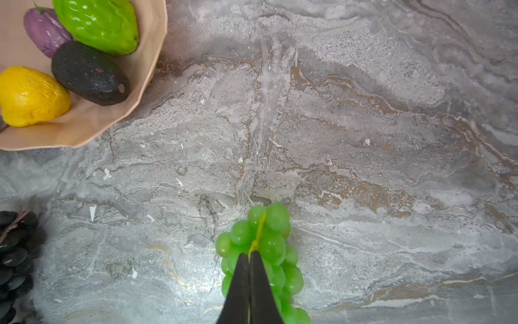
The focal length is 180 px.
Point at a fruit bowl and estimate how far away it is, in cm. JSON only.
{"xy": [74, 128], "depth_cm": 21.0}
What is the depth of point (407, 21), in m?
0.206
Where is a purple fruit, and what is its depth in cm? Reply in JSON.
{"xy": [47, 33], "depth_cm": 20.3}
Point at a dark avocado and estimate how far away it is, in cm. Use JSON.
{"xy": [87, 73], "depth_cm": 18.7}
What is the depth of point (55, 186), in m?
0.248
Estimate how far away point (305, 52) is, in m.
0.218
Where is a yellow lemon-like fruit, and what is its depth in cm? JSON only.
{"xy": [35, 99], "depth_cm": 18.7}
